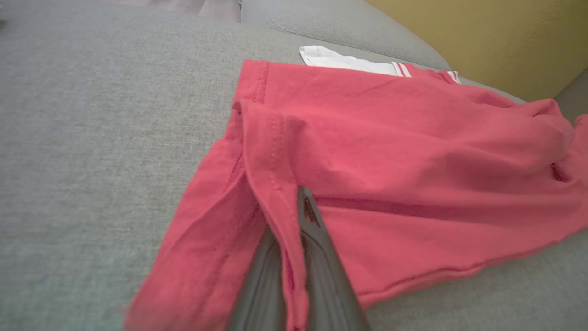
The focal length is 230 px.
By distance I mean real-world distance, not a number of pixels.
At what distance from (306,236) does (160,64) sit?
15.6 centimetres

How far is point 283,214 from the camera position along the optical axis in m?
0.078

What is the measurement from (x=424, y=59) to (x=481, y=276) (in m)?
0.621

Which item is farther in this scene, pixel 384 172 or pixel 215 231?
pixel 384 172

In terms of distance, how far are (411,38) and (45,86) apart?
81.6cm

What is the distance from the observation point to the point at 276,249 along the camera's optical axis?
0.071 m

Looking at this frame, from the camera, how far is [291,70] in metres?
0.148

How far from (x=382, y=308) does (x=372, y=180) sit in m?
0.053

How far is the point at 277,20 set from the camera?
19.29 inches

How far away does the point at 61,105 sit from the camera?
10.7 cm

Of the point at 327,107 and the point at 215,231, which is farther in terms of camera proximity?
the point at 327,107

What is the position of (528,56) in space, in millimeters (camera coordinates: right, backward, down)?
(584, -527, -299)

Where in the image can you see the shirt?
(414, 152)

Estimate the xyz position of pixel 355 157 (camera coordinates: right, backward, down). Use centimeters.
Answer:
(3.1, -11.3, -0.9)

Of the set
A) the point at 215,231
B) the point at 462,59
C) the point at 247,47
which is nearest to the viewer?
the point at 215,231

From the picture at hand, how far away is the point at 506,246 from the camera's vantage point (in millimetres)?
111

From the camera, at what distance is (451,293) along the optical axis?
0.328 ft

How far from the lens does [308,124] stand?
0.108 meters

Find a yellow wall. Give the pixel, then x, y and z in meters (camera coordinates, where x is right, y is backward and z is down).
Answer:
(482,36), at (0.516, -0.591, -0.384)
